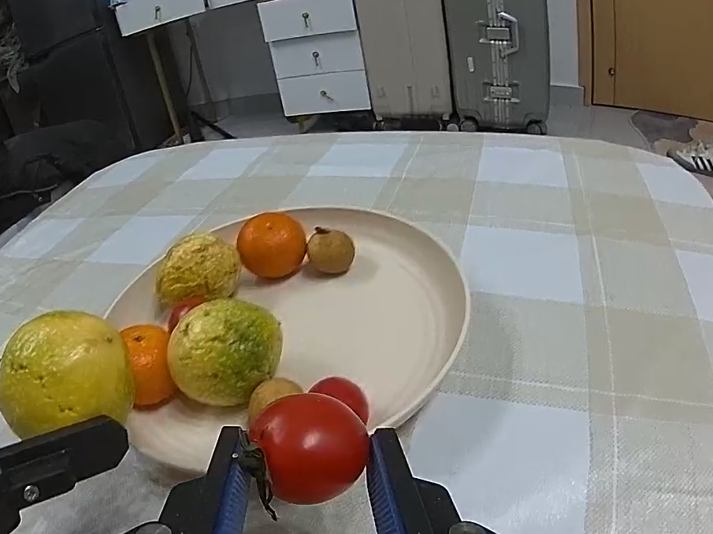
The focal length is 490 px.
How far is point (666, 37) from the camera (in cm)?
193.7
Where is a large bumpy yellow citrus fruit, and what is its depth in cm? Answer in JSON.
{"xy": [63, 366], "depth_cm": 15.4}
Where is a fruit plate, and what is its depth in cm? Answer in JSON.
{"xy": [387, 324], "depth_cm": 25.8}
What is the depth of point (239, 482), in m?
0.10
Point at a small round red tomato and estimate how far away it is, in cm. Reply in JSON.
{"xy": [313, 441], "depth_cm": 11.4}
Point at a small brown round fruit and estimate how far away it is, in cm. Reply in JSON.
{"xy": [330, 249], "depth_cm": 29.0}
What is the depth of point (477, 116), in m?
1.90
